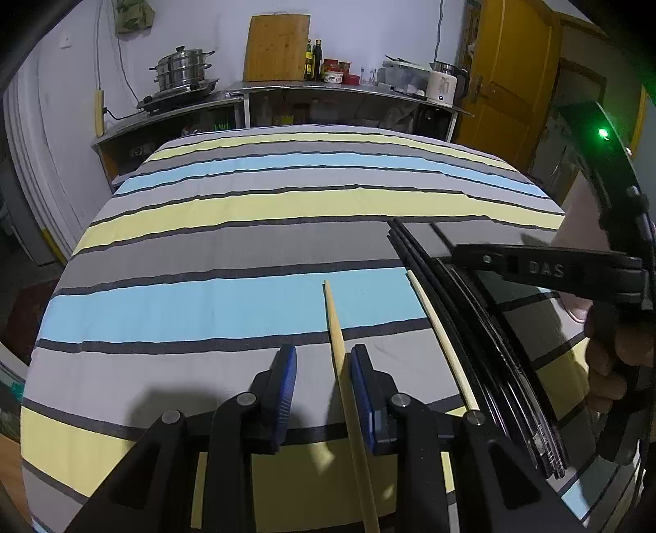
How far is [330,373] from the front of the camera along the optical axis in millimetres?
122

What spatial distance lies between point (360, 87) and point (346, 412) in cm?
127.8

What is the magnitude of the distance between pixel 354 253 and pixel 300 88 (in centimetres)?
97.6

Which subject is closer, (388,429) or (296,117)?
(388,429)

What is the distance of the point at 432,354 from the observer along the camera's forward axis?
13.2 cm

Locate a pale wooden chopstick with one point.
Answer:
(337, 340)

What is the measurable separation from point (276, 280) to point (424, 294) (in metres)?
0.097

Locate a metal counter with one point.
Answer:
(301, 85)

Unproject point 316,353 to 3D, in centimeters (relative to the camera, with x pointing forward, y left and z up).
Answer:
(12.9, 0.4, -3.5)

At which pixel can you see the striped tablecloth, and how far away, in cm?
(246,230), 18.6 cm

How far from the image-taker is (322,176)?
24.9 cm

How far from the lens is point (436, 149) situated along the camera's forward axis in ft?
1.237

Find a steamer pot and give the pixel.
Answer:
(183,74)

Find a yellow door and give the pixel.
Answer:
[509,82]

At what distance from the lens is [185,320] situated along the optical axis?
133mm

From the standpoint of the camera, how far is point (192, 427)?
0.066m

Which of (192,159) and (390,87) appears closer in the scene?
(192,159)

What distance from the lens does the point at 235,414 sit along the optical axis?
7.0 cm

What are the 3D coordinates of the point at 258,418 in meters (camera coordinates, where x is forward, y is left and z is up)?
(0.072, 0.021, -0.043)

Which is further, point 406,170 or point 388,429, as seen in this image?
point 406,170

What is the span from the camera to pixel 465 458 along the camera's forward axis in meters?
0.051

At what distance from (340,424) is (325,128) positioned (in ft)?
1.435
